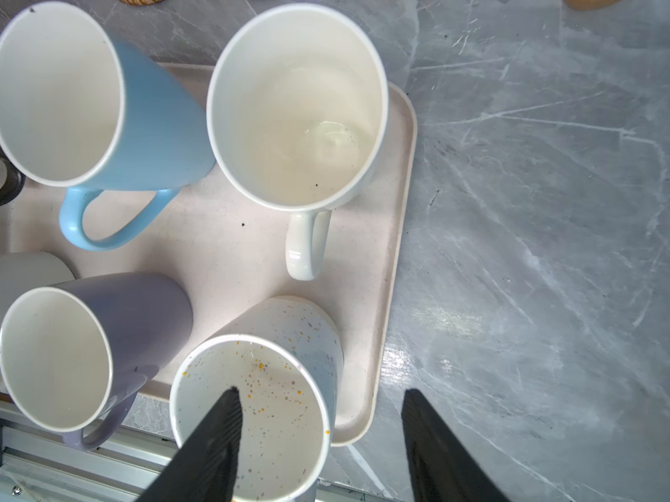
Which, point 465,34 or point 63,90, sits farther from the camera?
point 465,34

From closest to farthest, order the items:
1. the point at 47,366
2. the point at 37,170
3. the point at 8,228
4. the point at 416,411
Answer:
the point at 416,411, the point at 37,170, the point at 47,366, the point at 8,228

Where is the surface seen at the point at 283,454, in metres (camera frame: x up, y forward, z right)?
(-0.115, 0.172, -0.031)

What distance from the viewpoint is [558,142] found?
7.99 inches

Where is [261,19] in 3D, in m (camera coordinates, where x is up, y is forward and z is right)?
(0.094, 0.118, -0.032)

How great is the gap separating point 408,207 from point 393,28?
126 mm

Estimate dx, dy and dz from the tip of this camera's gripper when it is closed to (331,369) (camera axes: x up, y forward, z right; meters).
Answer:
(-0.017, 0.070, 0.001)

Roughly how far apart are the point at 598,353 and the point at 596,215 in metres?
0.094

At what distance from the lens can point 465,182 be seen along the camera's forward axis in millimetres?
214

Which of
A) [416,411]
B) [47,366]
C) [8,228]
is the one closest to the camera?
[416,411]

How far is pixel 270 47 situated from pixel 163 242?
191mm

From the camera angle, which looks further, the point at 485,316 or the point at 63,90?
the point at 485,316

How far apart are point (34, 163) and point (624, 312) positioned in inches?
15.10

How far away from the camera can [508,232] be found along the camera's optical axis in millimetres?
213

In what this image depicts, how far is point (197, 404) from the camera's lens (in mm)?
168

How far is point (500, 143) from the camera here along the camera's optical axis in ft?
0.682

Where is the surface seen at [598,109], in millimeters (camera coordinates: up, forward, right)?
(91, 198, 182)

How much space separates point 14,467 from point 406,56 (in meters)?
0.551

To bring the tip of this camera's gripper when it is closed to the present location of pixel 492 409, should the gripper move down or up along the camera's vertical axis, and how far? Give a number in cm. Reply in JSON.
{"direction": "down", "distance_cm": 6.9}

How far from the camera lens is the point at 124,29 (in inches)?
9.36

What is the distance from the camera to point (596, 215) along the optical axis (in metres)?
0.205

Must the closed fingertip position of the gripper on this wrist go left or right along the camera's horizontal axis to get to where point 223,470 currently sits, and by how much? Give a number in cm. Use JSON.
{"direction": "left", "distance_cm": 2.7}

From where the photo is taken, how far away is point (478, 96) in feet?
0.677

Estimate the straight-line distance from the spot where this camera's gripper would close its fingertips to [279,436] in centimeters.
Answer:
11.4

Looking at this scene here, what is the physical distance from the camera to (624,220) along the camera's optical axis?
0.665ft

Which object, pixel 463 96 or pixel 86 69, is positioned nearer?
pixel 86 69
